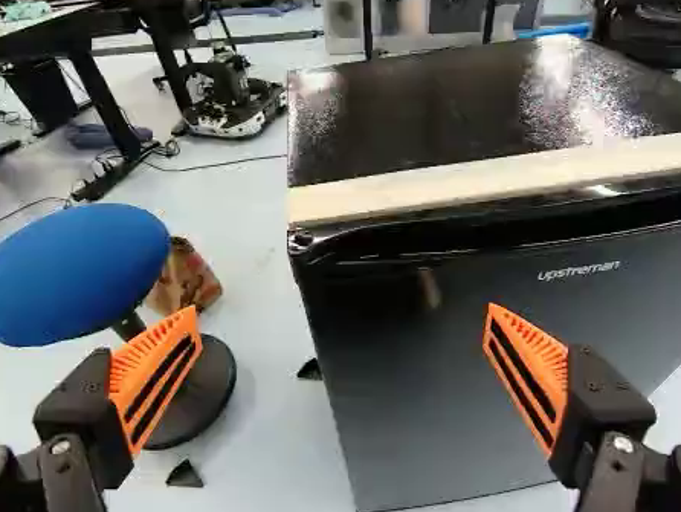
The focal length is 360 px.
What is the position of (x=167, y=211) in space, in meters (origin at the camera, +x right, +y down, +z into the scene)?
(-0.807, -0.208, 1.684)

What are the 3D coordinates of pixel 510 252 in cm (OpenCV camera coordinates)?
(12.9, -0.3, 27.9)

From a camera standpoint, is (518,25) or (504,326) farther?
(518,25)

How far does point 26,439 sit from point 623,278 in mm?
1373

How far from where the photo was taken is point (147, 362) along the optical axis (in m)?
0.139

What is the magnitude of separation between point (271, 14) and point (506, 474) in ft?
18.540

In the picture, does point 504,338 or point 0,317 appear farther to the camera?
point 0,317

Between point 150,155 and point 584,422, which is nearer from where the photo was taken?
point 584,422

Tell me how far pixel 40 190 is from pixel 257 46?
2.604 metres

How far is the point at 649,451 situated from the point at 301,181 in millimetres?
272

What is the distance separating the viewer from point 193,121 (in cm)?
211.4

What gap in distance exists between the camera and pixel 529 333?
0.496 feet

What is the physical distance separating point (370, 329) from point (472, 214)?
13.3 centimetres

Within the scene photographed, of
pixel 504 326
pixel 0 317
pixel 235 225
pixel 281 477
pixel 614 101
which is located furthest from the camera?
pixel 235 225

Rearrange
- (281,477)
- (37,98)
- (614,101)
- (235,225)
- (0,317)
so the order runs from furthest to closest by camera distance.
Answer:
(37,98) → (235,225) → (281,477) → (0,317) → (614,101)

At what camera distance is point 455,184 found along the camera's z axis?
294 millimetres

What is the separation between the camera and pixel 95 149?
7.525ft

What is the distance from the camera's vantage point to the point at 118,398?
12.2 cm

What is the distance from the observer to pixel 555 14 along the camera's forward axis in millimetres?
2668

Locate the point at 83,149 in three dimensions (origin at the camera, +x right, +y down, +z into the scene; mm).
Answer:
(-1674, -697, 2315)

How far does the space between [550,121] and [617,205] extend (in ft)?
0.405

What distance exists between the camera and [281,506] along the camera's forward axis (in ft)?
2.717

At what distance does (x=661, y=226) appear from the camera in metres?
0.279
